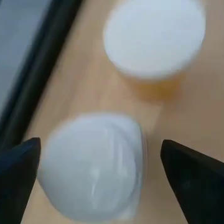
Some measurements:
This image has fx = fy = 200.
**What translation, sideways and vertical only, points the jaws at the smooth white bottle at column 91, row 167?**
0.6 cm left, 0.2 cm down.

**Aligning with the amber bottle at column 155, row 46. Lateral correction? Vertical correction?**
2.4 cm right, 5.3 cm up.

